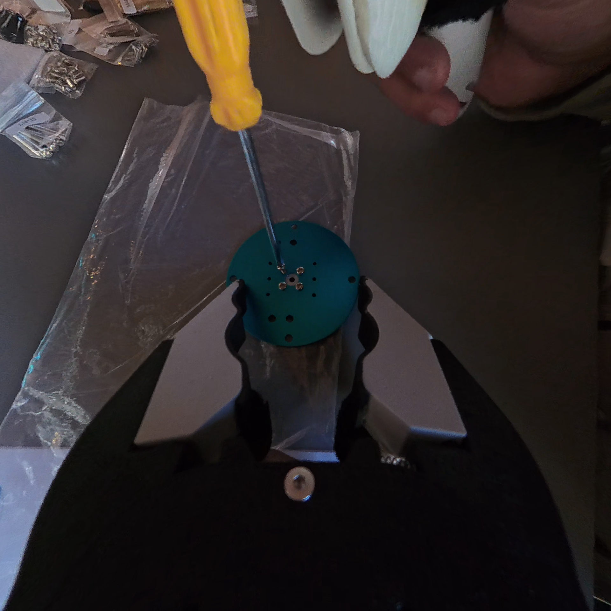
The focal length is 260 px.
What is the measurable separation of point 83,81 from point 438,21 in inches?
10.79

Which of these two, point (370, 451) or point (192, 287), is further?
point (192, 287)

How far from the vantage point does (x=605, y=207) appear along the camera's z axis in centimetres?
16.9

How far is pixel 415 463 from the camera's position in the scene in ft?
0.202

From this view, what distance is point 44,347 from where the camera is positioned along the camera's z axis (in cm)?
15.0

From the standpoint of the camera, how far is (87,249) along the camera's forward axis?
167 millimetres

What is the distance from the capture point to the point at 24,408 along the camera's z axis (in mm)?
141

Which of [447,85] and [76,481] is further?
[447,85]

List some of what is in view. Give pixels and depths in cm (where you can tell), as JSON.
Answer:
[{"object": "screwdriver", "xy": [228, 76], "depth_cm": 6.0}, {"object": "screw", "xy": [281, 268], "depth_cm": 14.7}, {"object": "round teal metal disc", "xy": [307, 307], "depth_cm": 14.3}, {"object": "clear plastic bag", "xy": [165, 251]}]

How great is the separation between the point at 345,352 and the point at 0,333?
8.07 inches

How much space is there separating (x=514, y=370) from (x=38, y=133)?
0.355 m

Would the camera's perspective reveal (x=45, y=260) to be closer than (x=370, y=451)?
No

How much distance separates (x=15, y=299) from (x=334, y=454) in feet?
0.695

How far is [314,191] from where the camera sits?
0.176 metres

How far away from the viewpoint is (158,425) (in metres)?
0.064

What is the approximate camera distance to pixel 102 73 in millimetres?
210

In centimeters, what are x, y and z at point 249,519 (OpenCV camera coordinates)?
(-1.0, 3.8, 4.5)

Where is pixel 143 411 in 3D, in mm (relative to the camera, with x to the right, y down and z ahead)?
(-42, 28, 67)
